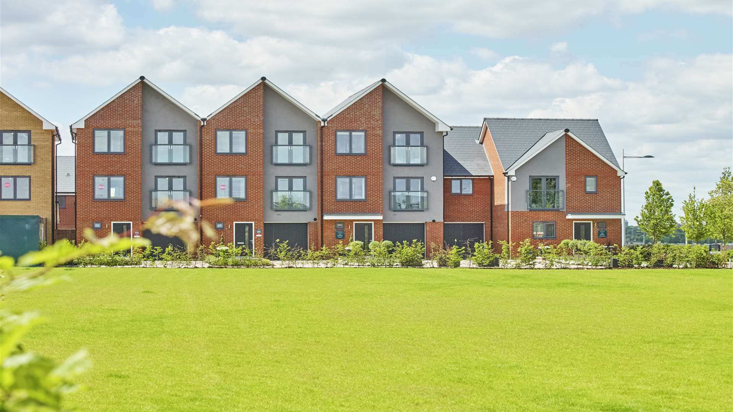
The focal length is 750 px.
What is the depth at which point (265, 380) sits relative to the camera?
9.84 m

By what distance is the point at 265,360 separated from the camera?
1112 cm

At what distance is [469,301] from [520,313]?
254 cm

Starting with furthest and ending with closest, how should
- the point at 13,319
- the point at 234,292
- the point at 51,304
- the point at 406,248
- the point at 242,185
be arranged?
the point at 242,185, the point at 406,248, the point at 234,292, the point at 51,304, the point at 13,319

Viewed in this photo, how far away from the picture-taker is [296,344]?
12453 millimetres

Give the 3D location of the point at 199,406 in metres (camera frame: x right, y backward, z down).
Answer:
(-1.90, -8.52, 2.28)

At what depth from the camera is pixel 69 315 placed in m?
15.5

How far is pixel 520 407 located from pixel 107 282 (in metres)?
17.9

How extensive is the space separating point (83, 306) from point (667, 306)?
555 inches

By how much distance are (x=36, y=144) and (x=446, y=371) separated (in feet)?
111

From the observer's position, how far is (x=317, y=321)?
15031 millimetres

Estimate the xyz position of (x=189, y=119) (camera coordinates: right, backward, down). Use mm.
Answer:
(-9325, -39312, -4567)

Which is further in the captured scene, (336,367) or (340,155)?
(340,155)

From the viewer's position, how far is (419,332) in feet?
45.5

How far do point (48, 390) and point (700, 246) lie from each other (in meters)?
37.3

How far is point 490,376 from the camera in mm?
10250

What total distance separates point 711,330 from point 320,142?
27.3 m

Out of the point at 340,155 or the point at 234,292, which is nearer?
the point at 234,292

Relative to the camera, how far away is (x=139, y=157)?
126ft

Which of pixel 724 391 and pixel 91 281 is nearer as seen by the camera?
pixel 724 391

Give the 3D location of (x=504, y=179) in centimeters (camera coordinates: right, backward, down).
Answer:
(771, -4175, -146)

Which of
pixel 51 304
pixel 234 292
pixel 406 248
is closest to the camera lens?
pixel 51 304

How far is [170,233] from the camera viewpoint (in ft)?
4.45
